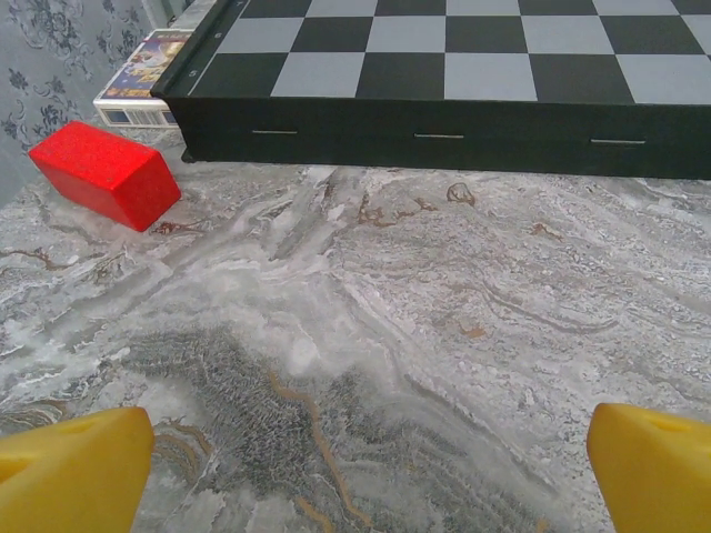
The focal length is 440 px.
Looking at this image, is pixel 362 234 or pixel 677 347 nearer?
pixel 677 347

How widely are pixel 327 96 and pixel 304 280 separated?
0.278ft

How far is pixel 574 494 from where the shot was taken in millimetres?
133

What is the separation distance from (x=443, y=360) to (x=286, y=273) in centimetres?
7.6

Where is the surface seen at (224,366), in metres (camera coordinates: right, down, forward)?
(-0.052, 0.038, 0.166)

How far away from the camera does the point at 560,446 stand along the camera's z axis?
141 mm

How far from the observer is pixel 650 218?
196mm

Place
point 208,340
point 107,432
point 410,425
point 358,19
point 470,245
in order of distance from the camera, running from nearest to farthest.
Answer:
point 107,432 < point 410,425 < point 208,340 < point 470,245 < point 358,19

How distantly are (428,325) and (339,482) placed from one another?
0.065 m

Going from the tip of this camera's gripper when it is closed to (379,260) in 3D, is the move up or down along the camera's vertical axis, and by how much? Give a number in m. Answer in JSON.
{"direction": "up", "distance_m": 0.038}

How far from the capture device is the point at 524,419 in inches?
5.79

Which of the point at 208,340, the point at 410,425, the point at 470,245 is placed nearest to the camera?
the point at 410,425

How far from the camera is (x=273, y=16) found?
25.2 centimetres

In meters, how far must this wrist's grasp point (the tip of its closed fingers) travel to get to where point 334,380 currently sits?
0.068

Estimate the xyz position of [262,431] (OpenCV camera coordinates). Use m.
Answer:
(-0.034, 0.057, 0.150)

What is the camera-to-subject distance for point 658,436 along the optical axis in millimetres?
72

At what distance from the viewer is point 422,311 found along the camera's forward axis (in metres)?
0.175

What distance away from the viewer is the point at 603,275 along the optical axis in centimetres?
17.9

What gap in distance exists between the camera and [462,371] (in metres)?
0.159

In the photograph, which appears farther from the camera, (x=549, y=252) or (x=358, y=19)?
(x=358, y=19)

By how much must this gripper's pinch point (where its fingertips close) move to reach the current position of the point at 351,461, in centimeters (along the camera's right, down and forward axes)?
(-0.4, 2.9, 5.0)

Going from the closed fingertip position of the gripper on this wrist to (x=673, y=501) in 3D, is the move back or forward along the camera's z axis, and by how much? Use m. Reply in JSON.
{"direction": "back", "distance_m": 0.024}

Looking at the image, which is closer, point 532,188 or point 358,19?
point 532,188

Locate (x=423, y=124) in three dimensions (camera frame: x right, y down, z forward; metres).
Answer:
(0.029, -0.066, 0.201)

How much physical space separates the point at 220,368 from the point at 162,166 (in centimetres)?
10.4

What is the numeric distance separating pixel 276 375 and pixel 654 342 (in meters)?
0.141

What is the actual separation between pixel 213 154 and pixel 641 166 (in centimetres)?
21.4
